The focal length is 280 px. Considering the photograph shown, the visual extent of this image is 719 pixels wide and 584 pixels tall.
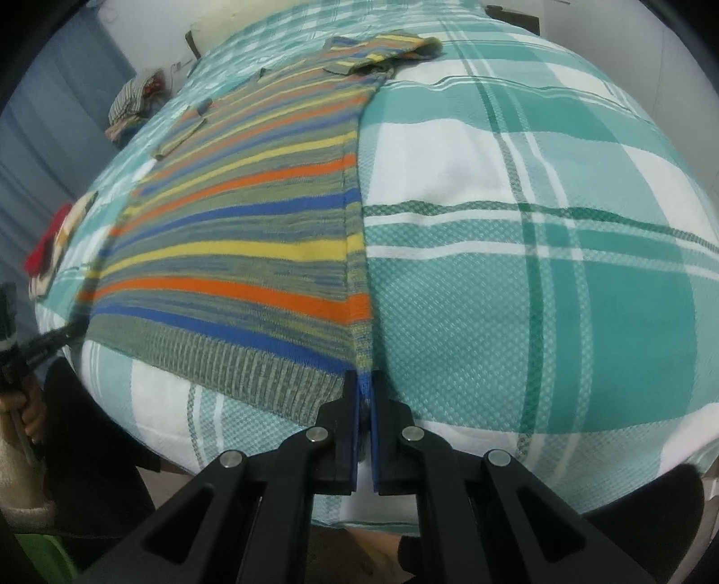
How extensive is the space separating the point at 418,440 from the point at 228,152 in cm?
24.2

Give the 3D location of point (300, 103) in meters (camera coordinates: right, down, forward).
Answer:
(-0.054, -0.179, 0.188)

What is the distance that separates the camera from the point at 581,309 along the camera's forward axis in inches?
2.85

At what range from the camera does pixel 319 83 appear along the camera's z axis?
20.3 cm

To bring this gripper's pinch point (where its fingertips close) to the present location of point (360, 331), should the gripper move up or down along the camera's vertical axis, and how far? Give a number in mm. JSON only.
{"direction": "up", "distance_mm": 28}

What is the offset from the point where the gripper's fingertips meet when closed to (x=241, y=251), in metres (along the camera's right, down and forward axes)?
(-0.063, -0.066, 0.001)

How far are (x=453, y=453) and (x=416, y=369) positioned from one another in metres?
0.033

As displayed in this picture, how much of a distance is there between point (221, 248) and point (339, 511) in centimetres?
14.2

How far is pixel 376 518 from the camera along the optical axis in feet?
0.286

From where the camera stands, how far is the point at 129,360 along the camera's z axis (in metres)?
0.137

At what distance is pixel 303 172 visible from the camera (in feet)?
0.451

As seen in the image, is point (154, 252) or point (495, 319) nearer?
point (495, 319)

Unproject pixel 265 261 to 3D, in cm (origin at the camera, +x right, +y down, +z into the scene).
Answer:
(-4.5, -2.2, 12.3)

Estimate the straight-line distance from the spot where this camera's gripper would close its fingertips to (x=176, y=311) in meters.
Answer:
0.113

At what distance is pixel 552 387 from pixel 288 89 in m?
0.336

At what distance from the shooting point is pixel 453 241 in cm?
9.7

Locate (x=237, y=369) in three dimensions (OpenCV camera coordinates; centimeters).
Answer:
(-5.6, 2.7, 11.3)

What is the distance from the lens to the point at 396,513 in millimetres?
85

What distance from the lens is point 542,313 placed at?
7.8 centimetres

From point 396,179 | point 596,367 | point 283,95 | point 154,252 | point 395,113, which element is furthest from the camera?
point 283,95

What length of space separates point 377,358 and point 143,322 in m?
0.155

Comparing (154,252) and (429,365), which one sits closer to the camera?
(429,365)

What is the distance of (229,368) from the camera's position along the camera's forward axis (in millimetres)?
114

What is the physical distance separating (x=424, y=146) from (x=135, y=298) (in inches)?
8.35

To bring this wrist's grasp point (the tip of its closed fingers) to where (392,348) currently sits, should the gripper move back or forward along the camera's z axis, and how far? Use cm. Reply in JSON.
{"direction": "back", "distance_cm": 3.2}

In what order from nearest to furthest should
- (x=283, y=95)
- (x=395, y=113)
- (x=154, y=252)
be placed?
(x=395, y=113), (x=154, y=252), (x=283, y=95)

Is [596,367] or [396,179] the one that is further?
[396,179]
